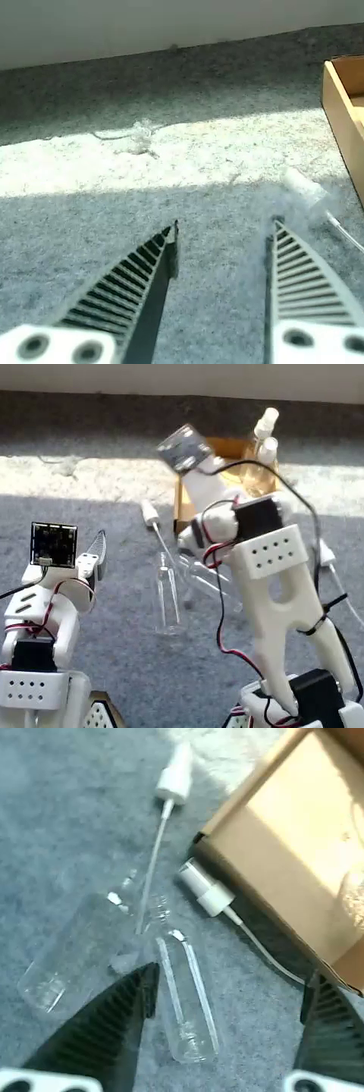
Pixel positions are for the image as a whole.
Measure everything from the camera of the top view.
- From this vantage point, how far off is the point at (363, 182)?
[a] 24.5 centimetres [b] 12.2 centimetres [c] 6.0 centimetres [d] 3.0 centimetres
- a
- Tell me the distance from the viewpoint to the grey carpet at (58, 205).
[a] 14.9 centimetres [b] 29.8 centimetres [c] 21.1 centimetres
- b
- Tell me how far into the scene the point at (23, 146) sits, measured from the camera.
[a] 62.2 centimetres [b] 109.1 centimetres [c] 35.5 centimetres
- c
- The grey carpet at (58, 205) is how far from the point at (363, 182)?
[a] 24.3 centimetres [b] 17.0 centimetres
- a
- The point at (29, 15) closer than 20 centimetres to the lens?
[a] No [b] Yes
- a
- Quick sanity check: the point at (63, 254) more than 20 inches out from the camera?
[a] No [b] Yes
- a
